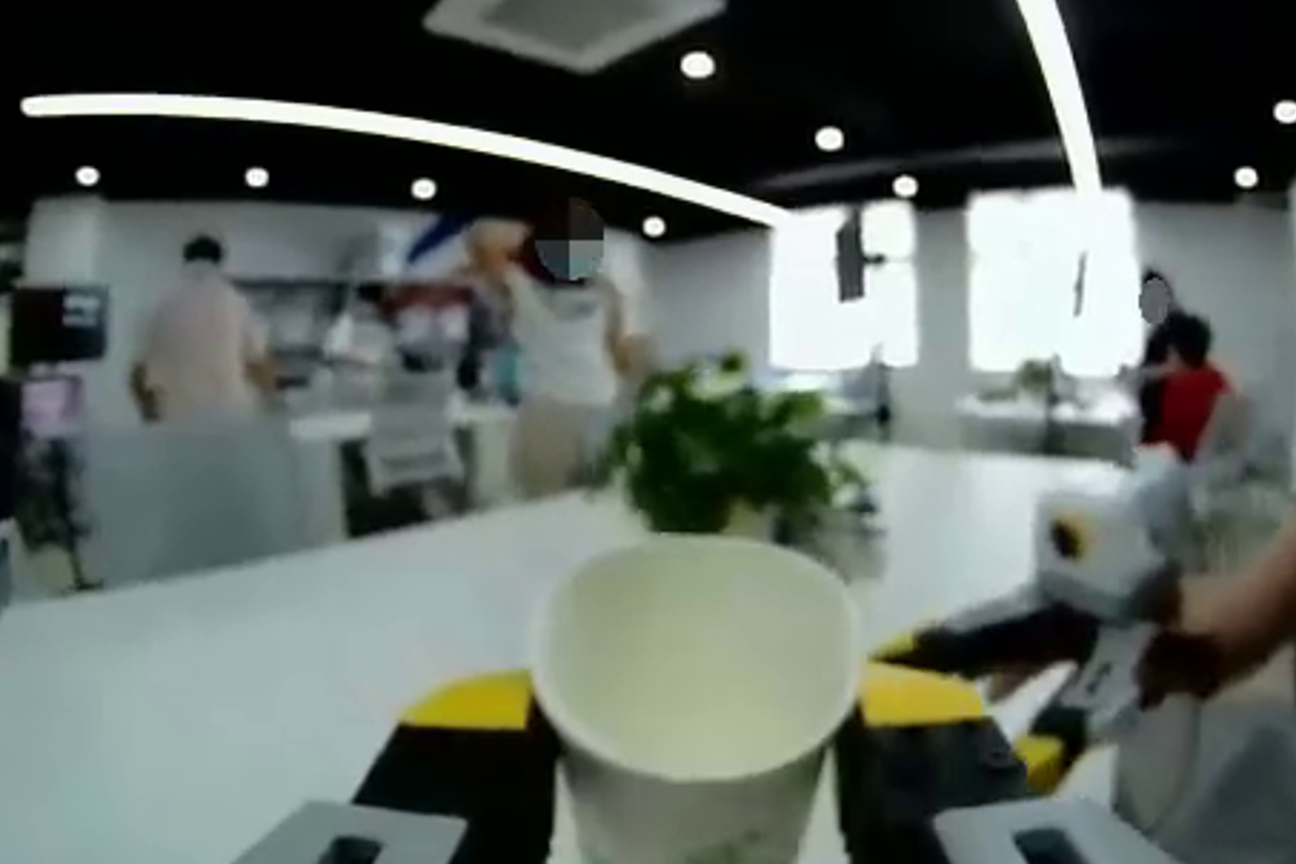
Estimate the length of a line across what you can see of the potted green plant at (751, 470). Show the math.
Real size: about 30.5 cm
Edge pixels: (633, 410), (829, 511)
Apparent size = sqrt((829 - 633)^2 + (511 - 410)^2) = 220 px
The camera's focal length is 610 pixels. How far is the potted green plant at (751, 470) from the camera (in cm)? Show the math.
Distance = focal length * real size / apparent size = 610 * 30.5 / 220 = 84.6 cm
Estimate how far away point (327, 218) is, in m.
4.576
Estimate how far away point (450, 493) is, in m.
2.968
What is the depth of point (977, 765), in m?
0.068
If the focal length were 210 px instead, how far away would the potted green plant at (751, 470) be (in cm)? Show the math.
Distance = focal length * real size / apparent size = 210 * 30.5 / 220 = 29.1 cm
